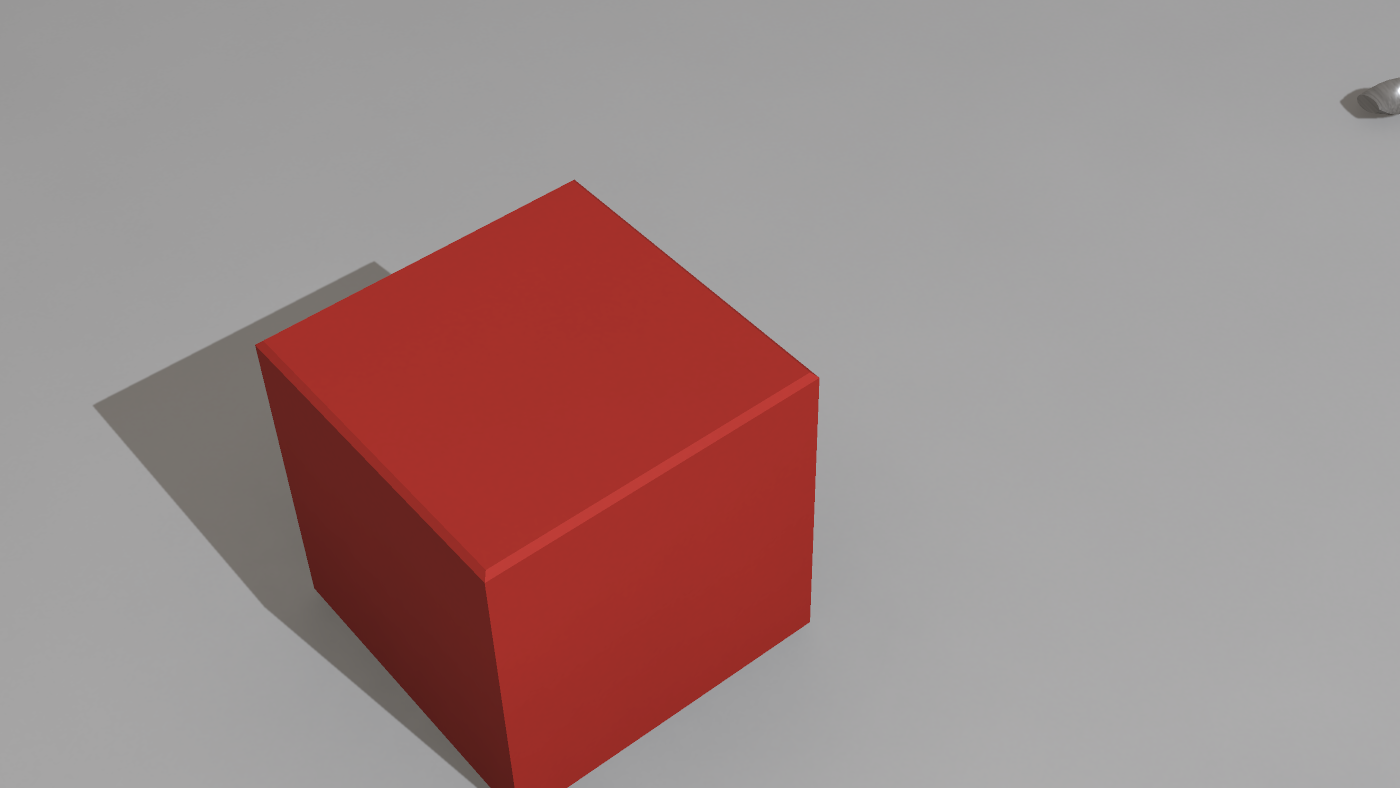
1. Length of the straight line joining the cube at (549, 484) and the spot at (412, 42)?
17.5 cm.
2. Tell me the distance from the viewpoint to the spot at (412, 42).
39.0 cm.
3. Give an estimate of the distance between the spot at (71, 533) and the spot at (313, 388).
7.3 cm.
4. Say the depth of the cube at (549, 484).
23.9 cm.
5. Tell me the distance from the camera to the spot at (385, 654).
27.9 cm.
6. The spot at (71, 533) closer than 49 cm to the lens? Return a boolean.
True
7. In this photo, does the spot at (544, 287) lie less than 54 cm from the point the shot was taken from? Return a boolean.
True
